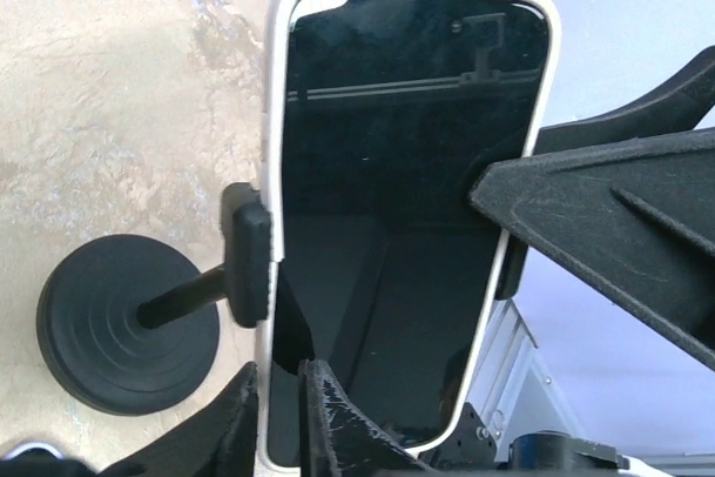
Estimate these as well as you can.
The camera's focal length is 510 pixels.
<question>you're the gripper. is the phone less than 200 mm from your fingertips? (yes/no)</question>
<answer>Yes</answer>
